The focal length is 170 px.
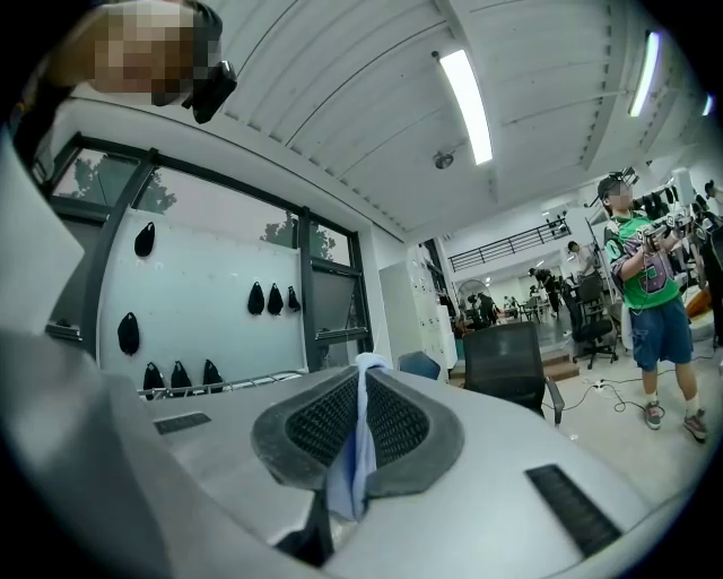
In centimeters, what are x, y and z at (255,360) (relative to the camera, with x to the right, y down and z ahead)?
(-84.6, 62.1, 116.6)

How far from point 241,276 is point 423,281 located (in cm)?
213.3

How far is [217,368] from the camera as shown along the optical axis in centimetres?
92.7

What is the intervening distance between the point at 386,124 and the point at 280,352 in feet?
7.706

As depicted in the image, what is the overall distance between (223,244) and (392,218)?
2.599m

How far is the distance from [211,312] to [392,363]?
6.276 feet

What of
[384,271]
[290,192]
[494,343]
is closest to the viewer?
[494,343]

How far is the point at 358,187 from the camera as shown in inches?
84.38

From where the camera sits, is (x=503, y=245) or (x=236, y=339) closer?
(x=236, y=339)

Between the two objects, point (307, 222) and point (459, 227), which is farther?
point (459, 227)

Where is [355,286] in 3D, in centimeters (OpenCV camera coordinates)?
(-9.9, 6.3, 239.1)

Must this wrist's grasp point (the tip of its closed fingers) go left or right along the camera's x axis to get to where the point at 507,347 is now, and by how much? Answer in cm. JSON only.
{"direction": "right", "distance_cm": 90.0}

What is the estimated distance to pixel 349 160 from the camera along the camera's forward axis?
1702 millimetres

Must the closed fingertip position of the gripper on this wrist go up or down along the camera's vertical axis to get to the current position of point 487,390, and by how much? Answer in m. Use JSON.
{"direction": "down", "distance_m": 0.607}

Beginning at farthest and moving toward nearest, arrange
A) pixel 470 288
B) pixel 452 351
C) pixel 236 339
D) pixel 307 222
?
pixel 470 288 → pixel 452 351 → pixel 307 222 → pixel 236 339

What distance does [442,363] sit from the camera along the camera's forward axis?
209.4 cm

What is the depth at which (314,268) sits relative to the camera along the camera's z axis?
186.9cm

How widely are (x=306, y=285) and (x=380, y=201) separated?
172.3 centimetres

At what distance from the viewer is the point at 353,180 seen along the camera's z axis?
2014 millimetres

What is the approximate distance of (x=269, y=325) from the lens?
134.5 centimetres

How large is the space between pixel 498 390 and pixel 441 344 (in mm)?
1505

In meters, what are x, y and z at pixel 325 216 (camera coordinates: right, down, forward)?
(-0.488, -0.881, 2.190)

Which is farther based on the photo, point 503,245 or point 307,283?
point 503,245

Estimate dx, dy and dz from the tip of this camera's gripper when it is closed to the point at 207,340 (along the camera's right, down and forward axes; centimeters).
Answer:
(-109.1, 36.4, 82.6)

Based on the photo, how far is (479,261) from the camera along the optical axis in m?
6.016

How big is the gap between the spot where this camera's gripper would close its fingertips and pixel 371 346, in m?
2.231

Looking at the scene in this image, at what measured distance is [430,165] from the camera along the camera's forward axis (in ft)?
6.062
